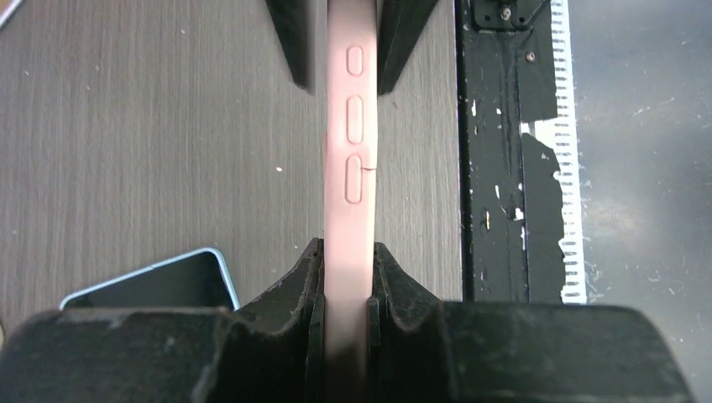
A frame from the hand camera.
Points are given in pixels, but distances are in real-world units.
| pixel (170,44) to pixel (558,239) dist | 460mm |
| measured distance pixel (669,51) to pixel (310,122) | 434mm |
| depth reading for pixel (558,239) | 394mm |
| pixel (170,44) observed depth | 368mm |
